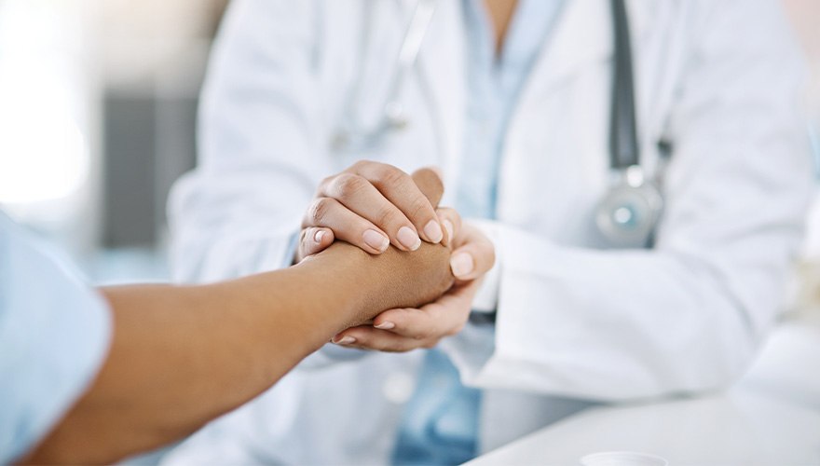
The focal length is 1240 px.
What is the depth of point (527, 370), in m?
0.757
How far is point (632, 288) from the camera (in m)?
0.779
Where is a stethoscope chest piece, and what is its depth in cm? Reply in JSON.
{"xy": [629, 215], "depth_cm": 81.9}
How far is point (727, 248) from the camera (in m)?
0.819
